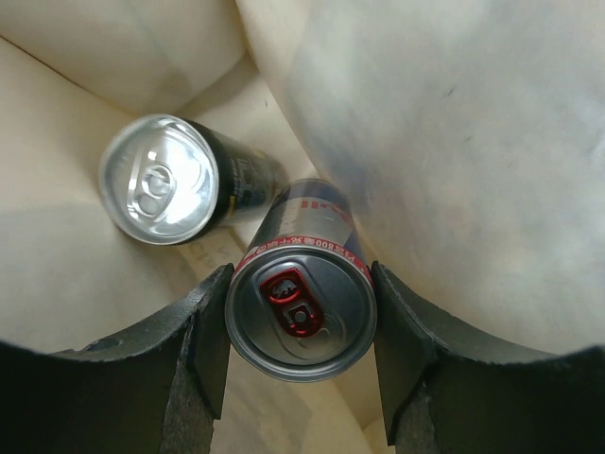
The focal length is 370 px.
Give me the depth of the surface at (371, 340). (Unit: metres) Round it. 0.12 metres
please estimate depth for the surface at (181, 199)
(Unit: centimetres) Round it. 16 centimetres
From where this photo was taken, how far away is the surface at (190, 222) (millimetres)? 158 millimetres
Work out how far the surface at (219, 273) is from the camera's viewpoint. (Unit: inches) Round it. 5 inches
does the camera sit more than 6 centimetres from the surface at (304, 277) yes
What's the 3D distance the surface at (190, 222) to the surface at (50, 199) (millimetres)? 52 millimetres
